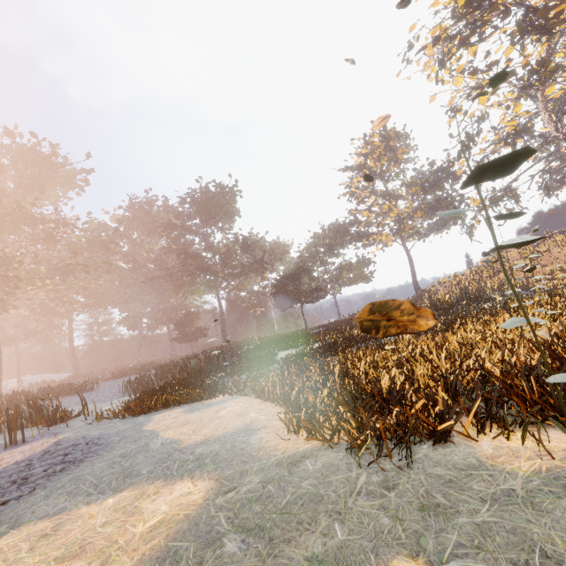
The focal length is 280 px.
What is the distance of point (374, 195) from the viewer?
53812 mm

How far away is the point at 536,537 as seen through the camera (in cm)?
165

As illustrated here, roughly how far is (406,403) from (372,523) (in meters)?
1.84

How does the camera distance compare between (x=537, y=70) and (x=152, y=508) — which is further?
(x=537, y=70)

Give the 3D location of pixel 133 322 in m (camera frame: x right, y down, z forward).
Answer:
(-30.95, 8.17, 58.78)

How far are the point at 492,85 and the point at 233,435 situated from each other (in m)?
5.38

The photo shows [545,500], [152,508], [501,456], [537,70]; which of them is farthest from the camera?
[537,70]

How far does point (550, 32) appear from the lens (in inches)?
842

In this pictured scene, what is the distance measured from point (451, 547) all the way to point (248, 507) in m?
1.69

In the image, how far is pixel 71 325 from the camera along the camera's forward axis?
187ft

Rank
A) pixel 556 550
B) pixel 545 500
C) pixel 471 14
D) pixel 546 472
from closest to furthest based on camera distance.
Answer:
pixel 556 550 < pixel 545 500 < pixel 546 472 < pixel 471 14

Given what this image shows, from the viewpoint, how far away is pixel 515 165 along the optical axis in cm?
222

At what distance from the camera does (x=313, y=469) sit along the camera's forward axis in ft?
9.83

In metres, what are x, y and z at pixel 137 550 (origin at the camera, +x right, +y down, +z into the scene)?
(-1.23, 2.27, 2.40)

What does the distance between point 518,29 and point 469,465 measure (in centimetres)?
3002

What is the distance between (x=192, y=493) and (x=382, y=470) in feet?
6.74

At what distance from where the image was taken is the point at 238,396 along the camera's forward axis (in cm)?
799

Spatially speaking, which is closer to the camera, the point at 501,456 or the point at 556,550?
the point at 556,550

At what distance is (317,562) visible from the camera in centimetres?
185

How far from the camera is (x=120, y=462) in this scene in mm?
4711

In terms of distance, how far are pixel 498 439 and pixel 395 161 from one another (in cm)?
5505

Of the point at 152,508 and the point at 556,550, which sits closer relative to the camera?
the point at 556,550

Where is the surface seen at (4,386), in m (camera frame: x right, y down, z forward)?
(-59.46, 22.21, 60.50)
